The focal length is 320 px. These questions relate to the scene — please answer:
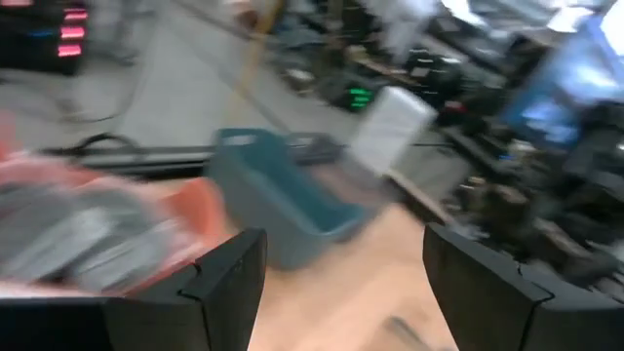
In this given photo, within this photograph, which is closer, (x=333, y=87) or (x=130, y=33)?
(x=130, y=33)

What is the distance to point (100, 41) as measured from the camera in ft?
7.872

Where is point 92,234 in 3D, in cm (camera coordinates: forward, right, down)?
(23.8, -16.9, 4.2)

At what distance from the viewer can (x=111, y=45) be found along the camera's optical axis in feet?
8.049

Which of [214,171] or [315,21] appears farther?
[315,21]

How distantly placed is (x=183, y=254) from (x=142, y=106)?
7.299ft

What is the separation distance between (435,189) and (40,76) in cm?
365.7

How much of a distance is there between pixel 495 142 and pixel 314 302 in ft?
3.628

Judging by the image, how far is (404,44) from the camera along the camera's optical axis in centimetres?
469.9

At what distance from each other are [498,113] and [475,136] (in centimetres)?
12.9

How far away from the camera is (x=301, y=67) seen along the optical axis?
15.725ft

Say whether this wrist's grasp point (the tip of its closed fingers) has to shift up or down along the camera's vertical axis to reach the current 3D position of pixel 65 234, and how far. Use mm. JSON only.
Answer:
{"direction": "down", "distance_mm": 22}

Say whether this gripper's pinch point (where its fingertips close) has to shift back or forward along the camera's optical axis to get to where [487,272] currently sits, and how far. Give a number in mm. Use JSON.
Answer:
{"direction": "back", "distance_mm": 39}

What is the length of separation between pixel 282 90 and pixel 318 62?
0.912 meters

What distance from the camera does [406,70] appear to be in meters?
4.789

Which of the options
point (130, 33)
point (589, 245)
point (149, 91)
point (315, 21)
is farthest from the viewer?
point (315, 21)

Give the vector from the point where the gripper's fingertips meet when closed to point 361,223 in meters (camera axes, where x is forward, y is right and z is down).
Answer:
(0.367, 0.060, 0.049)

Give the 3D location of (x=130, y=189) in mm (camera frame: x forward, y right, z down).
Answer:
(282, -166, 10)

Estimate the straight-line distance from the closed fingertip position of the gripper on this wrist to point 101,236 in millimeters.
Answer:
219

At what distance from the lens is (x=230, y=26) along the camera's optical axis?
514.2 centimetres

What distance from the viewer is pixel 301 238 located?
1.105 feet

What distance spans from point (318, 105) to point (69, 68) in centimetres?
292.4

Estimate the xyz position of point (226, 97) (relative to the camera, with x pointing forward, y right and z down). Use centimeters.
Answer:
(303.2, -84.4, -78.6)

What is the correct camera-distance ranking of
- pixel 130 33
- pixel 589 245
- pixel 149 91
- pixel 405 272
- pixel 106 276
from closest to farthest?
pixel 106 276
pixel 589 245
pixel 405 272
pixel 149 91
pixel 130 33

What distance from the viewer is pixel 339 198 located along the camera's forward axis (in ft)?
1.958

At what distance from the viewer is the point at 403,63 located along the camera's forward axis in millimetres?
4791

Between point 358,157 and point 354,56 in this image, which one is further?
point 354,56
